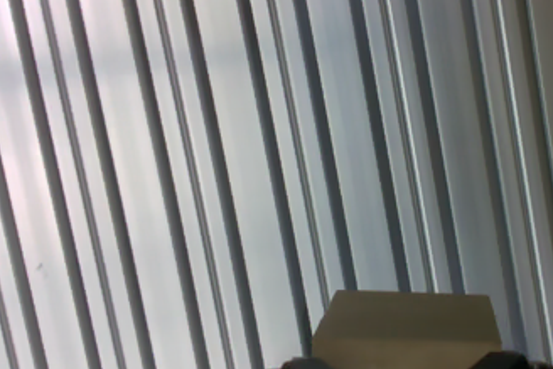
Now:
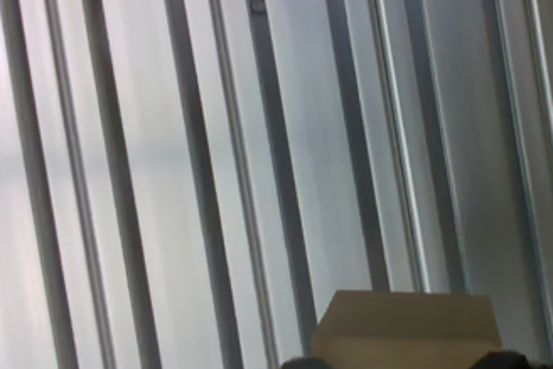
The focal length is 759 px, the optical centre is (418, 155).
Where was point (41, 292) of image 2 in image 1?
[148, 129]
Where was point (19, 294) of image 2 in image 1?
[134, 131]
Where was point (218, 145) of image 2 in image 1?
[263, 26]
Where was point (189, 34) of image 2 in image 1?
out of view
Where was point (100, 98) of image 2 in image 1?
out of view
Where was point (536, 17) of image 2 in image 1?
out of view
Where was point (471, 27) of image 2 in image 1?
out of view
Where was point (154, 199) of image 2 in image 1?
[221, 65]
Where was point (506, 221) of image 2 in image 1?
[468, 77]
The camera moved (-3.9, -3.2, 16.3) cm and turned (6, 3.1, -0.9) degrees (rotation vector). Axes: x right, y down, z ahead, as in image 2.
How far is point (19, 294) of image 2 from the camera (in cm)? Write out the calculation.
Same point in image 1: (134, 131)
Lens distortion: small
With the camera's turn undone = (134, 131) rotated by (-6, -3.1, 0.9) degrees = (85, 206)
Disparity in y = 206 - 294 = -88 px
Pixels from centre = 206 - 155 = 51 px
Depth = (focal length · move down - pixels from centre · move ahead) / disparity = (759 · (-3.2) - 51 · 16.3) / (-88) = (-2428.8 - 831.3) / (-88) = -3260.1 / (-88) = 37.0 cm
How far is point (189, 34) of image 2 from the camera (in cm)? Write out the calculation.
Same point in image 1: out of view, so can't triangulate
Estimated depth ≈ 38.5 cm
